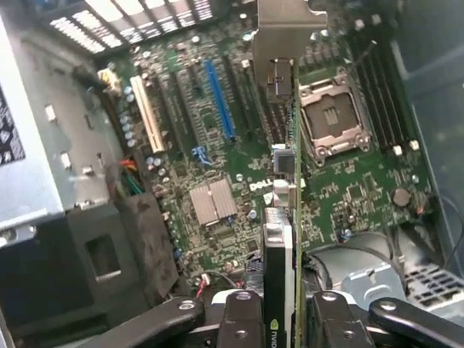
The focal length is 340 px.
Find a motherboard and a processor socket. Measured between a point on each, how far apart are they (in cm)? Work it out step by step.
Motherboard: pixel (209, 131), depth ≈ 38.2 cm
Processor socket: pixel (337, 128), depth ≈ 38.4 cm
Gap in the image plane ≈ 14.7 cm
Depth gap = 38.4 − 38.2 = 0.2 cm
Distance = √(gap in the image plane² + depth gap²) = √(14.7² + 0.2²) = 14.7 cm
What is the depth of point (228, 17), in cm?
38.1
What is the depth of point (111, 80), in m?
0.358
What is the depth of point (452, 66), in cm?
29.5
